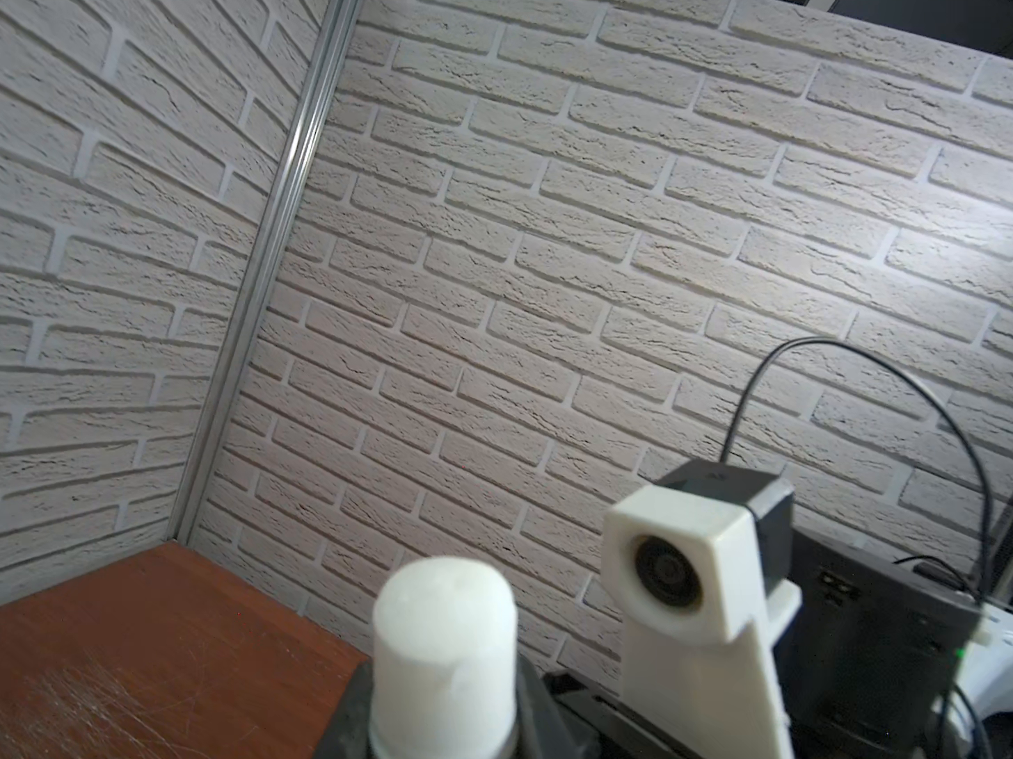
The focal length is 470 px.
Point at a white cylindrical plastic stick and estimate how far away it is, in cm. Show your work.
Location: (444, 611)
Opposite edges: (374, 684), (515, 685)
Size in the image = √((515 − 374)² + (685 − 684)²) = 141 px
Physical size ≈ 2.2 cm
Distance from the camera = focal length × physical size / size in the image = 470 × 2.2 / 141 = 7.3 cm
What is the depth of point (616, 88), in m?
0.603
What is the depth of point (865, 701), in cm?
15.8
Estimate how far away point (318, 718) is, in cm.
55.2
